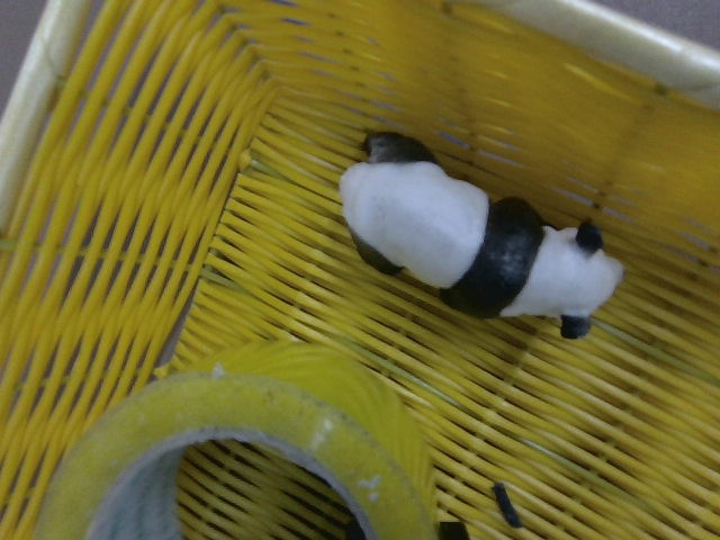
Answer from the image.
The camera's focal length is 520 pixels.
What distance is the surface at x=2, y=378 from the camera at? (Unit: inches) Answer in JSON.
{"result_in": 6.0}
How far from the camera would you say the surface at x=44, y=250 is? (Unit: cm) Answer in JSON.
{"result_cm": 14.7}
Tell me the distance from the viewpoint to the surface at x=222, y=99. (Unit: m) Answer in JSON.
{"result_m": 0.169}
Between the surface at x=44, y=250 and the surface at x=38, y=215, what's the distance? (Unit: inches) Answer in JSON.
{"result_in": 0.4}
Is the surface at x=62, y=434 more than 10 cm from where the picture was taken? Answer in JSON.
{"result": true}
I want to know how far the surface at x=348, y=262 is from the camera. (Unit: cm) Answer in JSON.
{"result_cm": 18.3}
